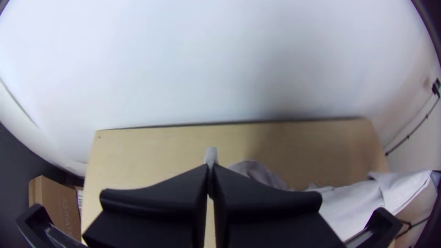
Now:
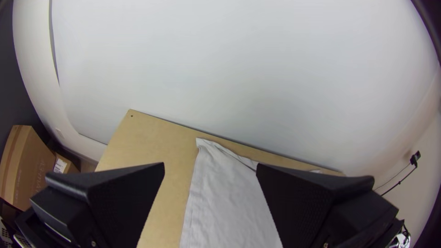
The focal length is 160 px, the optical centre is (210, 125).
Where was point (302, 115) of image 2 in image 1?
[285, 65]
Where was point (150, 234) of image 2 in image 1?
out of view
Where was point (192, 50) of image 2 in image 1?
[100, 54]
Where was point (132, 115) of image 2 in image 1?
[99, 137]
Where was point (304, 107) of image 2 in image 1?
[283, 53]
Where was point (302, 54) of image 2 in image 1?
out of view
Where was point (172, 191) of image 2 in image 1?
hidden
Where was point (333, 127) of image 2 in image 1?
[338, 69]
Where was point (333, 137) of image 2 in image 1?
[342, 81]
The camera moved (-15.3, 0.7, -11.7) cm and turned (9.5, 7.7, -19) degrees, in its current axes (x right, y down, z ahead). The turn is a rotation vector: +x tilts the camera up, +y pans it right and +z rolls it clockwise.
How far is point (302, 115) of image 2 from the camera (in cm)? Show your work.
In image 1: (285, 65)
Lens distortion: too large to triangulate
Depth by eye ≈ 46.9 cm
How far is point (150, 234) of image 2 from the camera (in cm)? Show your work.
In image 1: out of view, so can't triangulate
Depth by eye ≈ 29.2 cm
